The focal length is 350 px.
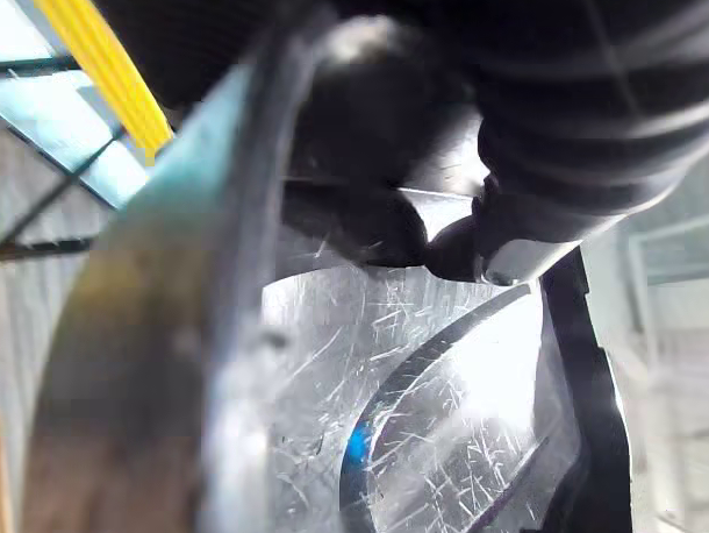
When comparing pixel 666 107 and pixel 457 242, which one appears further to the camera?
pixel 457 242

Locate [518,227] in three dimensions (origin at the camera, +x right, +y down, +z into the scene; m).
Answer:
(0.030, -0.007, 0.064)

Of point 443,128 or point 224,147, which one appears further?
point 443,128

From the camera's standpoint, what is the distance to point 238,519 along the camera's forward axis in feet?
0.146

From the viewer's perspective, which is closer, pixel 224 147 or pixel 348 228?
pixel 224 147

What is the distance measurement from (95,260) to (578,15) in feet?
0.242

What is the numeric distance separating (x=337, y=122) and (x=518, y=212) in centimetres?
4.7

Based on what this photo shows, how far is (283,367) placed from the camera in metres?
0.097

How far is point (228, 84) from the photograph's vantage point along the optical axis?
0.189ft

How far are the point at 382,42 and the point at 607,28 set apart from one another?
0.036 metres

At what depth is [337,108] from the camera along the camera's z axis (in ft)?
0.261

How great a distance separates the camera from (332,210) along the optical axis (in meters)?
0.109

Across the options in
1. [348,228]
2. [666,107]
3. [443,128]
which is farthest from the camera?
[348,228]

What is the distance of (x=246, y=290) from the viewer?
0.054 m

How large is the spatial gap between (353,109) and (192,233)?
47mm

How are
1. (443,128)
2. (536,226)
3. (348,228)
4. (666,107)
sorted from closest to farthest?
(666,107) → (536,226) → (443,128) → (348,228)

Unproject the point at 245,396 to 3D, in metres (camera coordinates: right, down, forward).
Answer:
(-0.016, 0.019, 0.050)

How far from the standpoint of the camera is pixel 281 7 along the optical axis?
0.056 m

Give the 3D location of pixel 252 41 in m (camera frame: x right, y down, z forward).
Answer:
(-0.017, -0.038, 0.061)

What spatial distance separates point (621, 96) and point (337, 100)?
5.2 centimetres

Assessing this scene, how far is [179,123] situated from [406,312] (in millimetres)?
80

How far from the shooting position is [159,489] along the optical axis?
0.043m

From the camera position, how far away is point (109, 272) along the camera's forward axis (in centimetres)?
5.4
